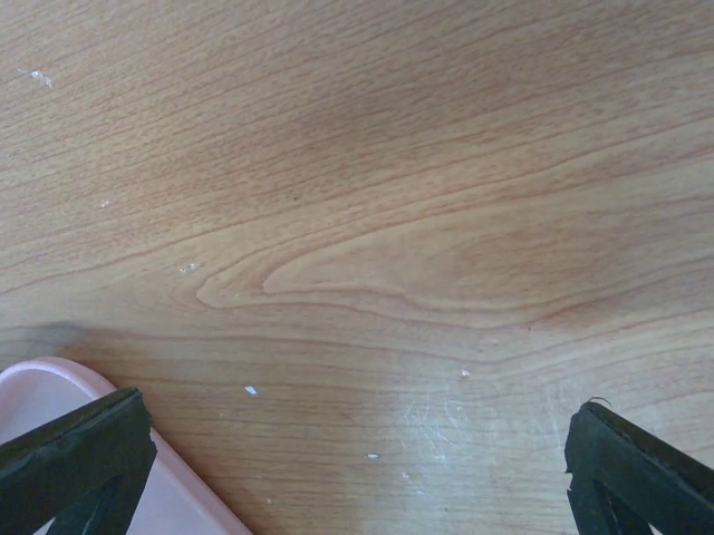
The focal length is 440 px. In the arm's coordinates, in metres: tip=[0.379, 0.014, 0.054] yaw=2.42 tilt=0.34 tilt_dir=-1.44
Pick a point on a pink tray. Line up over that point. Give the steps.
Pink tray: pixel (40, 389)
Where the gripper would land: (399, 345)
Offset right in the image: about -0.144 m
Offset up in the image: about -0.035 m
Image right, in the arm's axes = (cos(yaw), sin(yaw)) = (cos(2.42), sin(2.42)) = (-0.751, 0.661)
Image up, in the arm's axes = (-sin(yaw), cos(yaw)) = (-0.661, -0.751)
Move = offset right * image right + offset up * image up = -0.144 * (-0.751, 0.661) + (-0.035) * (-0.661, -0.751) = (0.131, -0.069) m
New position = tip + move = (0.379, 0.014) + (0.131, -0.069) = (0.510, -0.055) m
Distance to move = sqrt(0.131^2 + (-0.069)^2) = 0.148 m
Lined up to begin with (within 0.02 m)? 0.148 >= 0.02, so no
